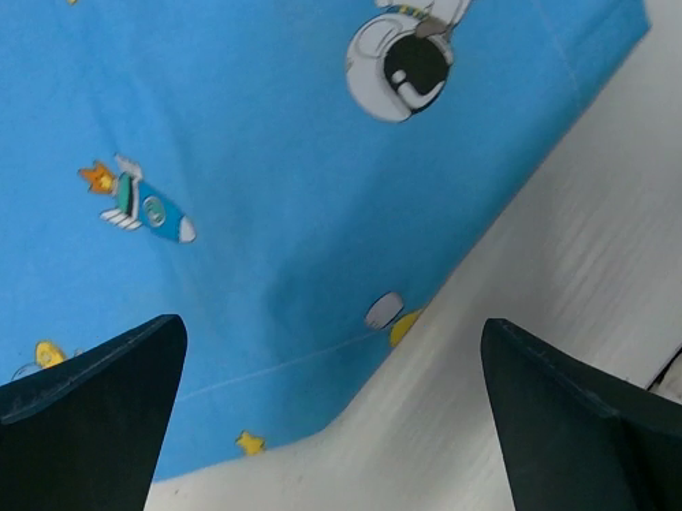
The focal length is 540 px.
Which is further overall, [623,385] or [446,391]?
[446,391]

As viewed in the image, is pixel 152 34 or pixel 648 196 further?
pixel 152 34

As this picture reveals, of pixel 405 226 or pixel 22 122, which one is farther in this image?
pixel 22 122

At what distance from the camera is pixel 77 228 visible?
0.722 ft

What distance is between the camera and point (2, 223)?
0.228 metres

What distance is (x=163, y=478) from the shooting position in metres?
0.229

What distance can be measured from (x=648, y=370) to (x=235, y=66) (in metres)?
0.181

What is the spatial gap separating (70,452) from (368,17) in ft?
0.519

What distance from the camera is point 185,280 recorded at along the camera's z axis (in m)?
0.212

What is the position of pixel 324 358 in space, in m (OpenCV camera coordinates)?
(-0.006, 0.040, 0.204)

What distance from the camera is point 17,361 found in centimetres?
23.6

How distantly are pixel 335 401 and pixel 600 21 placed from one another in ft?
0.526

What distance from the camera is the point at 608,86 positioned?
171mm

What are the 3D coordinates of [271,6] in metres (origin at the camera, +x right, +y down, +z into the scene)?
(-0.025, -0.088, 0.190)

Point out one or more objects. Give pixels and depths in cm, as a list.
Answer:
- cloth [263,109]: 19.6 cm

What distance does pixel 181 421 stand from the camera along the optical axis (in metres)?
0.222

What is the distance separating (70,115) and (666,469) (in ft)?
0.739

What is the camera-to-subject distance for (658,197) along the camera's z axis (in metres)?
0.172
